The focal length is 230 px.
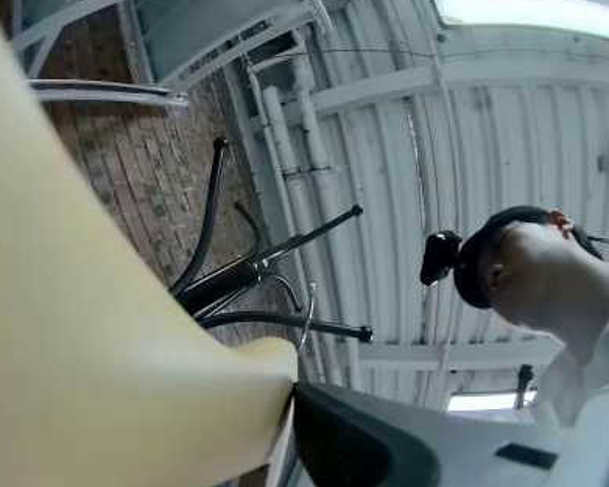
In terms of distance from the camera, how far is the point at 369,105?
145.7 centimetres

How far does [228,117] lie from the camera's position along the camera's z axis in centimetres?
123.7

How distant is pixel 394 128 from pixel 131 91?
1.456 meters

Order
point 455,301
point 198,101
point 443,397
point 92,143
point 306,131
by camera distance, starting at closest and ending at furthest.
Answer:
point 92,143
point 198,101
point 306,131
point 455,301
point 443,397

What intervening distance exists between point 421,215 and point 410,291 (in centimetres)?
60.1

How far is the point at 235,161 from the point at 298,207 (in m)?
0.446

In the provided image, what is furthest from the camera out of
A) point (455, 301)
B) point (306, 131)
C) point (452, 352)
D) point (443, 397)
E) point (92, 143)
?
point (443, 397)

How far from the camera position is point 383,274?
180.3 cm

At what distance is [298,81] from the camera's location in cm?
116.2

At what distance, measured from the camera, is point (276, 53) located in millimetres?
1227

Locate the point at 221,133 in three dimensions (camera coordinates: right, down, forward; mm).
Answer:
(-428, -610, 1168)

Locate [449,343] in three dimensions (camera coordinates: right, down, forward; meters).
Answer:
(1.099, 0.708, 1.557)

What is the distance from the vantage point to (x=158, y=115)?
30.56 inches

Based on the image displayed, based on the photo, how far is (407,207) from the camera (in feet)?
5.247

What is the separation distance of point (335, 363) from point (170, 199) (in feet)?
5.540

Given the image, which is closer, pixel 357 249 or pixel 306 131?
pixel 306 131

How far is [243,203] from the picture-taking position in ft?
4.247

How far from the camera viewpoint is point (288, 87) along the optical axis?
1348mm

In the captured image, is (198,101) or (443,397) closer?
(198,101)

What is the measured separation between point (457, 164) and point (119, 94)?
5.103 ft

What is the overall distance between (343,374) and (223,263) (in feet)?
4.767

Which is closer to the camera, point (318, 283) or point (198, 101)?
point (198, 101)

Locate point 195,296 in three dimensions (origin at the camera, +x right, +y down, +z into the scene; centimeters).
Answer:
(-9.2, 4.5, 18.1)
